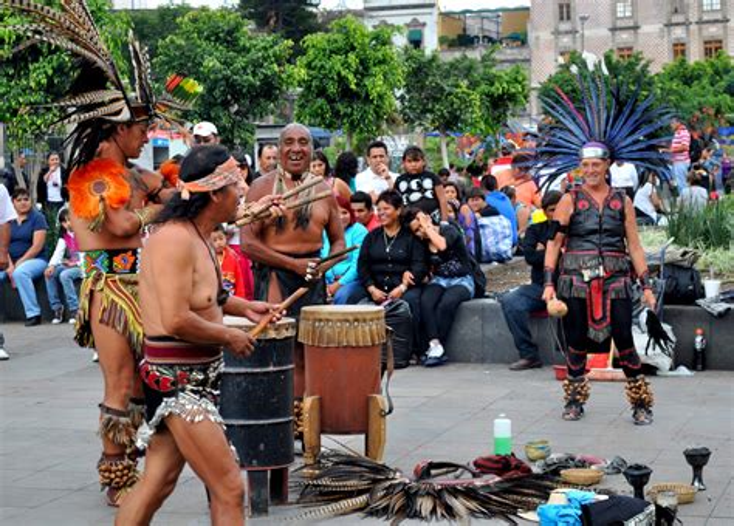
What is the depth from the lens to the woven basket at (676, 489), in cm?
766.0
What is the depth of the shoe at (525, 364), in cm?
1265.6
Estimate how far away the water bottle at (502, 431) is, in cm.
853.1
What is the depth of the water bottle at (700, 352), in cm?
1216.8
